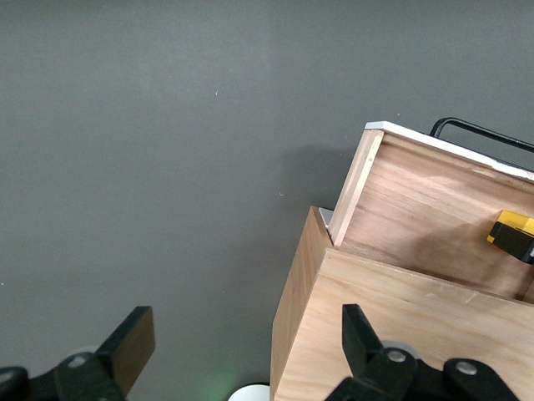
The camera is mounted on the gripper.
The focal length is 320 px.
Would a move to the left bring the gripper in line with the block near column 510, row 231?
No.

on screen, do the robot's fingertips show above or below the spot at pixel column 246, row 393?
Above.

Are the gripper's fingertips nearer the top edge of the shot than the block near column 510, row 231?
No.

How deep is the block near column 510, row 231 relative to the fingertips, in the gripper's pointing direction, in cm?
25.0 centimetres.

